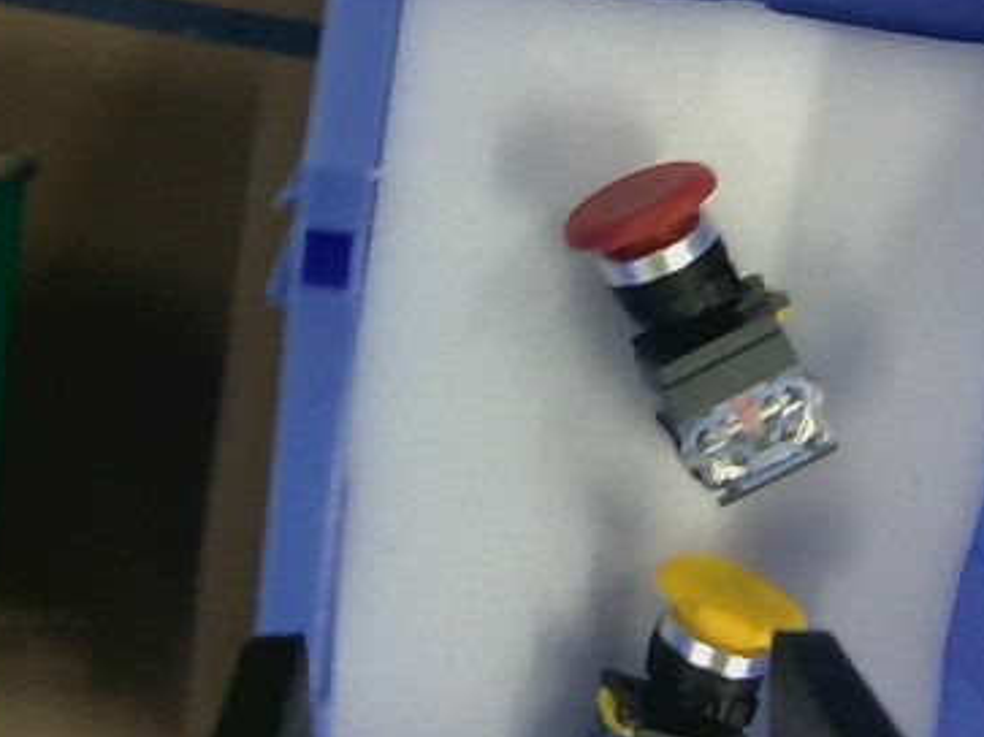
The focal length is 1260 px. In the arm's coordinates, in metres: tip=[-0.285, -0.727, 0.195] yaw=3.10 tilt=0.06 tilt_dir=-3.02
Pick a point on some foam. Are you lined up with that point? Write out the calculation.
Foam: at (521, 491)
Where the gripper would land: (452, 405)
Gap right in the picture ≈ 0.018 m
Gap up in the picture ≈ -0.024 m
Picture right, in the arm's axes = (cos(yaw), sin(yaw)) = (cos(3.10), sin(3.10)) = (-0.999, 0.042)
Picture up, in the arm's axes = (-sin(yaw), cos(yaw)) = (-0.042, -0.999)
Move = gap right × picture right + gap up × picture up = 0.018 × (-0.999, 0.042) + (-0.024) × (-0.042, -0.999) = (-0.017, 0.025) m
New position = tip + move = (-0.285, -0.727) + (-0.017, 0.025) = (-0.302, -0.702) m
Length of the move = √((-0.017)² + 0.025²) = 0.030 m
Lined up (within 0.02 m)? 0.030 ≥ 0.02, so no
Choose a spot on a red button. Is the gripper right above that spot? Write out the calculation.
Red button: at (646, 207)
Where the gripper would land: (452, 405)
Gap right in the picture ≈ 0.044 m
Gap up in the picture ≈ 0.053 m
Picture right, in the arm's axes = (cos(yaw), sin(yaw)) = (cos(3.10), sin(3.10)) = (-0.999, 0.042)
Picture up, in the arm's axes = (-sin(yaw), cos(yaw)) = (-0.042, -0.999)
Move = gap right × picture right + gap up × picture up = 0.044 × (-0.999, 0.042) + 0.053 × (-0.042, -0.999) = (-0.046, -0.051) m
New position = tip + move = (-0.285, -0.727) + (-0.046, -0.051) = (-0.331, -0.778) m
Length of the move = √((-0.046)² + (-0.051)²) = 0.069 m
Lined up (within 0.02 m)? 0.069 ≥ 0.02, so no
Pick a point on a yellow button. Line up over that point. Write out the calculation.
Yellow button: at (725, 605)
Where the gripper would land: (452, 405)
Gap right in the picture ≈ 0.065 m
Gap up in the picture ≈ -0.047 m
Picture right, in the arm's axes = (cos(yaw), sin(yaw)) = (cos(3.10), sin(3.10)) = (-0.999, 0.042)
Picture up, in the arm's axes = (-sin(yaw), cos(yaw)) = (-0.042, -0.999)
Move = gap right × picture right + gap up × picture up = 0.065 × (-0.999, 0.042) + (-0.047) × (-0.042, -0.999) = (-0.063, 0.050) m
New position = tip + move = (-0.285, -0.727) + (-0.063, 0.050) = (-0.348, -0.677) m
Length of the move = √((-0.063)² + 0.050²) = 0.080 m
Lined up already (within 0.02 m)? 0.080 ≥ 0.02, so no
